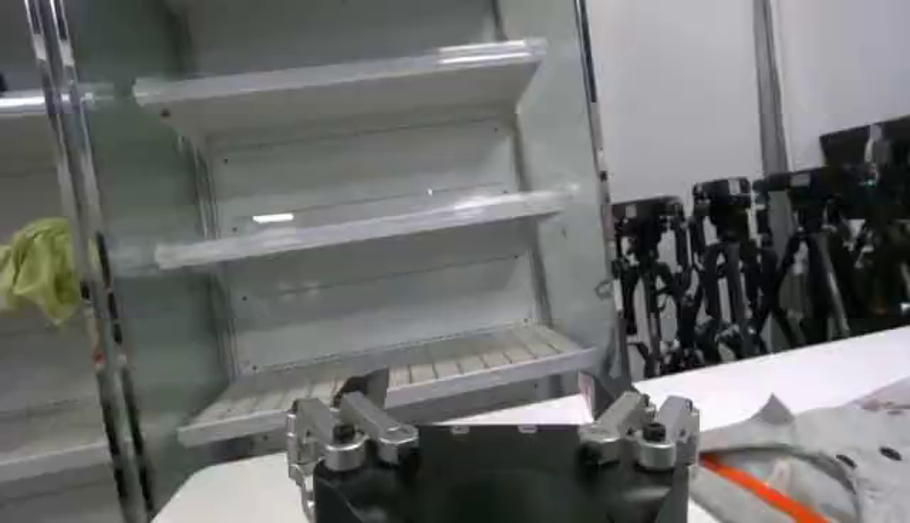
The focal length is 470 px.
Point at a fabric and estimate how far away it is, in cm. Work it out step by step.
Pixel: (39, 280)
Edge pixels: (39, 219), (39, 309)
Size in the image = 309 - 219 = 90 px
True size: about 17.9 cm
Distance from the camera = focal length * true size / size in the image = 470 * 17.9 / 90 = 93.5 cm
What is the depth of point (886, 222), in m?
1.283
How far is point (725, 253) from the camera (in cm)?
129.4
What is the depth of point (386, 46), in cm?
139.6
